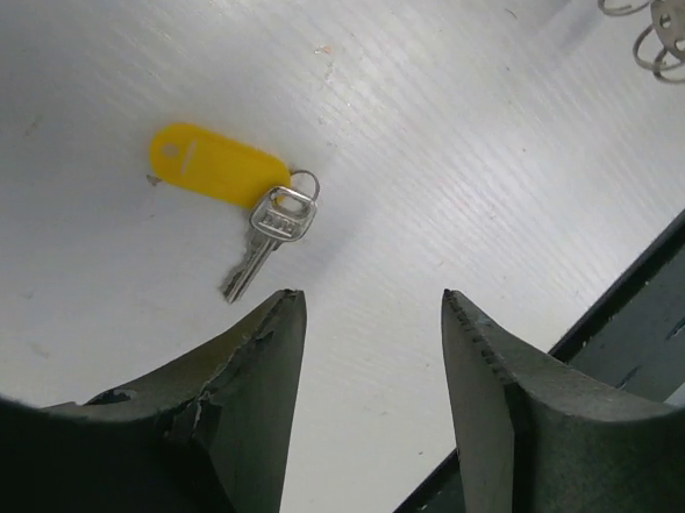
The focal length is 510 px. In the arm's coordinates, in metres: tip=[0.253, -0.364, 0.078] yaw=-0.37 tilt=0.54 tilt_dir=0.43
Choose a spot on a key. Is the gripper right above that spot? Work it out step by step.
Key: pixel (282, 215)
Spot straight below the gripper: (314, 219)
Gap right in the picture ≈ -0.013 m
Gap up in the picture ≈ 0.005 m
Picture right, in the arm's axes = (cos(yaw), sin(yaw)) = (cos(-0.37), sin(-0.37)) = (0.932, -0.362)
Picture up, in the arm's axes = (-sin(yaw), cos(yaw)) = (0.362, 0.932)
Move = gap right × picture right + gap up × picture up = -0.013 × (0.932, -0.362) + 0.005 × (0.362, 0.932) = (-0.010, 0.009) m
New position = tip + move = (0.253, -0.364) + (-0.010, 0.009) = (0.243, -0.355) m
Distance to move = √((-0.010)² + 0.009²) = 0.013 m
Lined up (within 0.02 m)? 0.013 < 0.02, so yes
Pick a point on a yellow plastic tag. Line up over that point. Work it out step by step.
Yellow plastic tag: pixel (204, 163)
Spot straight below the gripper: (314, 219)
Gap right in the picture ≈ -0.037 m
Gap up in the picture ≈ 0.030 m
Picture right, in the arm's axes = (cos(yaw), sin(yaw)) = (cos(-0.37), sin(-0.37)) = (0.932, -0.362)
Picture up, in the arm's axes = (-sin(yaw), cos(yaw)) = (0.362, 0.932)
Move = gap right × picture right + gap up × picture up = -0.037 × (0.932, -0.362) + 0.030 × (0.362, 0.932) = (-0.024, 0.041) m
New position = tip + move = (0.253, -0.364) + (-0.024, 0.041) = (0.229, -0.323) m
Distance to move = √((-0.024)² + 0.041²) = 0.048 m
Lined up already (within 0.02 m)? 0.048 ≥ 0.02, so no
